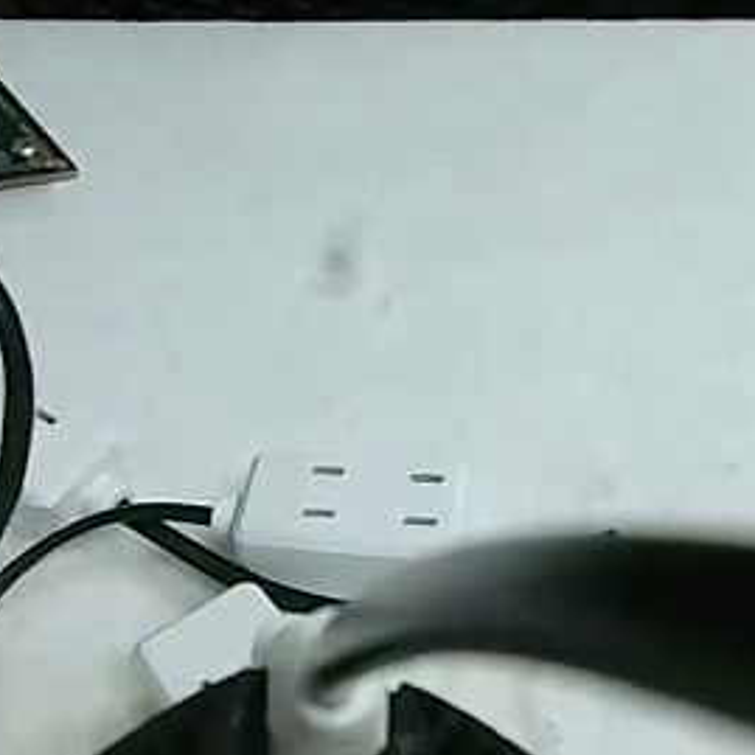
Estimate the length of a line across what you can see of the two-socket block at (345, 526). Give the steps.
True size ≈ 5.0 cm
Opposite edges: (228, 523), (458, 530)
Apparent size = sqrt((458 - 228)^2 + (530 - 523)^2) = 230 px
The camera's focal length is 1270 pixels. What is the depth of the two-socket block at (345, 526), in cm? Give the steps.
Depth = focal length * true size / apparent size = 1270 * 5.0 / 230 = 27.6 cm
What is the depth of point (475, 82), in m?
0.398
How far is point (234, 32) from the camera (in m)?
0.437
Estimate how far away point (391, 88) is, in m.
0.403
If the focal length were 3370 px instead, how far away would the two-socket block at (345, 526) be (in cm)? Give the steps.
Depth = focal length * true size / apparent size = 3370 * 5.0 / 230 = 73.3 cm
